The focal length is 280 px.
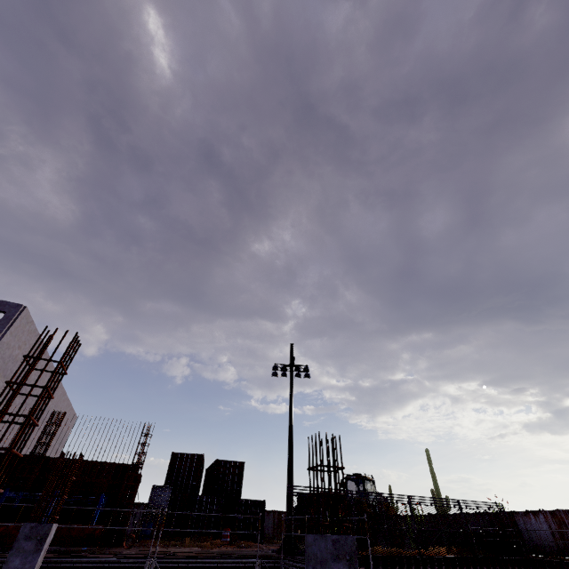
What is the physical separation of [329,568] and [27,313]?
2393cm

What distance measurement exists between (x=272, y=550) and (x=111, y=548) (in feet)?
24.7

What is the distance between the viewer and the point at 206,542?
17.0 metres

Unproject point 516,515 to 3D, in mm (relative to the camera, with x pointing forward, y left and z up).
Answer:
(19938, -16293, -16168)

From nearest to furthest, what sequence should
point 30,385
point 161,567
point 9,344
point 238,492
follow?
1. point 30,385
2. point 161,567
3. point 9,344
4. point 238,492

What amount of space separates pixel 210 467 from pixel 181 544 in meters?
10.4

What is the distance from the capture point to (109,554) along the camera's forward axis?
422 inches

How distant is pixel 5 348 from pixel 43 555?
1709 centimetres

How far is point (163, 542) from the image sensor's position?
1490 cm

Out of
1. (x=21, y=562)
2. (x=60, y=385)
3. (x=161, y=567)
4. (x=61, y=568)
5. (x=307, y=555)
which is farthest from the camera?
(x=60, y=385)

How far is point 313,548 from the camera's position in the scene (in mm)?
4500

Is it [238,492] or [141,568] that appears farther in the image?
[238,492]

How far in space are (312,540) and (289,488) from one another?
12.3 m

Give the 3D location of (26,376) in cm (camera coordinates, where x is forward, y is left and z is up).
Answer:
(418, 380, -135)

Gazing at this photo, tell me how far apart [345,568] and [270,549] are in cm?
1462

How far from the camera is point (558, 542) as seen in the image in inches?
695

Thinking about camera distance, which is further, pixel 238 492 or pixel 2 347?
pixel 238 492

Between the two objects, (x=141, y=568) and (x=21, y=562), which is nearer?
(x=21, y=562)

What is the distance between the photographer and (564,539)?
689 inches

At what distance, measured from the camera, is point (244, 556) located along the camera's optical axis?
11.2 metres

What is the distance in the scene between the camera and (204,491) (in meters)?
25.5

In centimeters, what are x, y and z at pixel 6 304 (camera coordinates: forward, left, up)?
(1869, 1825, -131)

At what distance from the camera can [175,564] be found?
10031 mm
